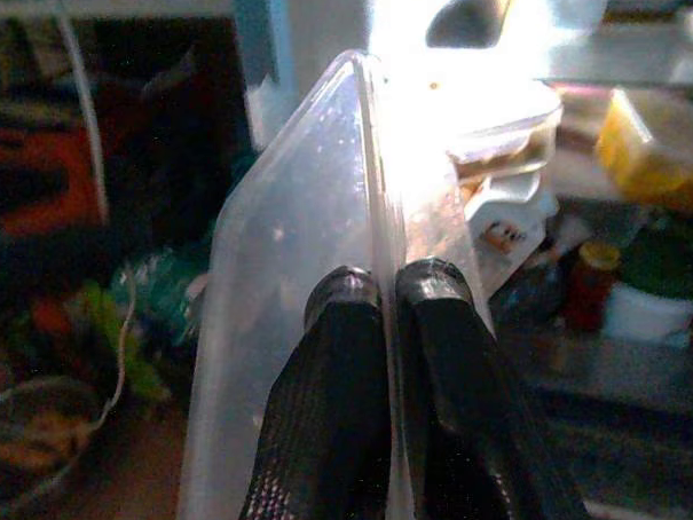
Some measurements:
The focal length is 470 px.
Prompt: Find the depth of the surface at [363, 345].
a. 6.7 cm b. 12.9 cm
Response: a

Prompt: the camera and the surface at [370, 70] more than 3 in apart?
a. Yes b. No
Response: a

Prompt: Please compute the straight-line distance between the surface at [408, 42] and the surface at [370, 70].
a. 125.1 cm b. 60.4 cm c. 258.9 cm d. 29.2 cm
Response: d

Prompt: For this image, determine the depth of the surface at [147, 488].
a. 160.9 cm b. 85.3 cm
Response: b

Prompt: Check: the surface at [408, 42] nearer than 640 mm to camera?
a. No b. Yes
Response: b

